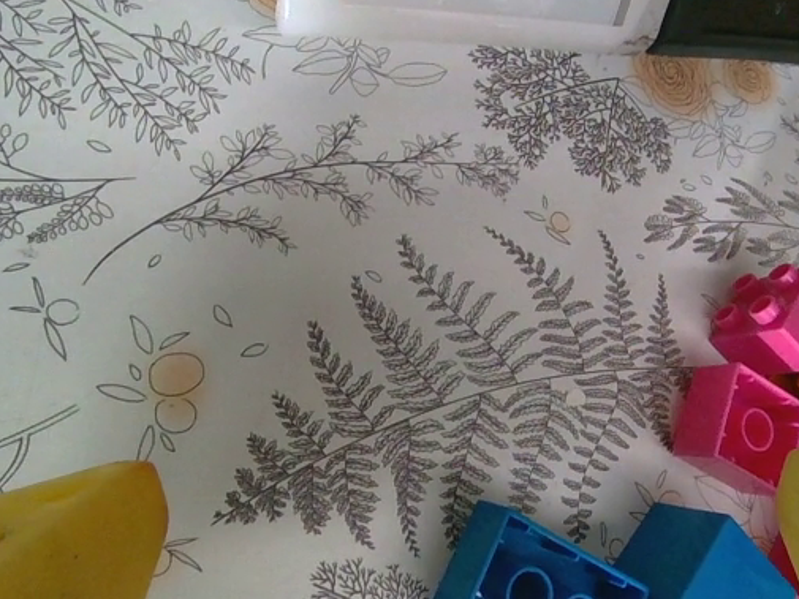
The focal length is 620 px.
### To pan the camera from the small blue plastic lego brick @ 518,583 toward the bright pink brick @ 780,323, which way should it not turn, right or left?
left

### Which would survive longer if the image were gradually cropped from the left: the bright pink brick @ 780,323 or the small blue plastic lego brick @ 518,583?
the bright pink brick

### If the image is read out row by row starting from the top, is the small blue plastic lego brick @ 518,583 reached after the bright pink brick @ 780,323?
yes

